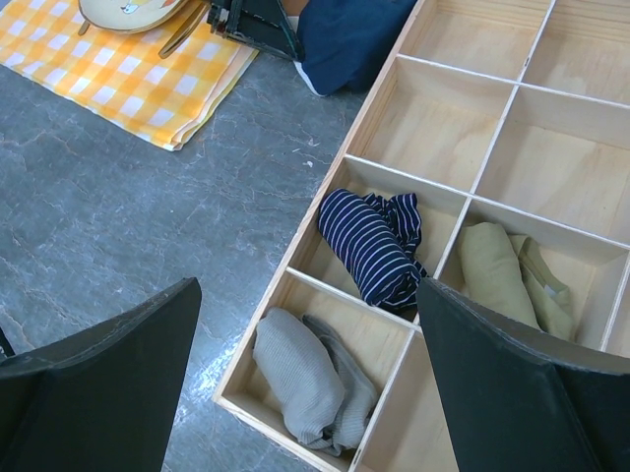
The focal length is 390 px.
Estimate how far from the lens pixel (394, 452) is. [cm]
28.5 cm

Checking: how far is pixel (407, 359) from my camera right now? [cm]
29.3 cm

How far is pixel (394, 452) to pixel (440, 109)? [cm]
30.4 cm

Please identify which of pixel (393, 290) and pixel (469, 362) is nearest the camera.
pixel (469, 362)

